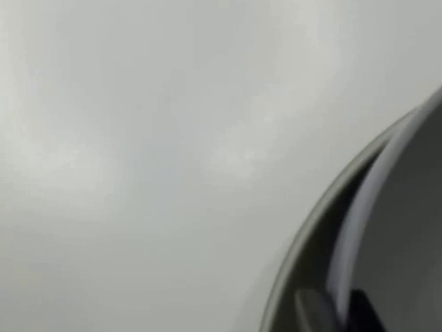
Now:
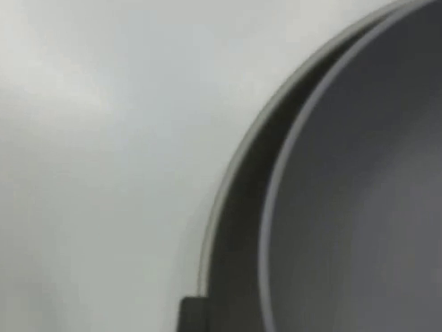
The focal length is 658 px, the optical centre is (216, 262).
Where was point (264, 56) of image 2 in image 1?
[290, 153]
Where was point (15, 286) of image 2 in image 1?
out of view
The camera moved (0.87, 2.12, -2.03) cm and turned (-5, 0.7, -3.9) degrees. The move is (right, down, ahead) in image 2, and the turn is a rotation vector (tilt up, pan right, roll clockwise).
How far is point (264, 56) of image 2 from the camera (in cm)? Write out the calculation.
In image 1: (290, 153)
Lens distortion: small
Without the rotation = (290, 153) rotated by (5, -0.7, 3.9) degrees = (292, 98)
Disparity in y = 98 - 56 = 42 px
Pixels from centre = 98 - 262 = -164 px
Depth = (focal length * move down - pixels from centre * move ahead) / disparity = (658 * 2.12 - (-164) * (-2.03)) / 42 = (1394.96 - 332.92) / 42 = 1062.04 / 42 = 25.3 cm
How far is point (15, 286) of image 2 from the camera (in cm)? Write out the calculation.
In image 1: out of view, so can't triangulate
Depth by eye ~ 25.3 cm
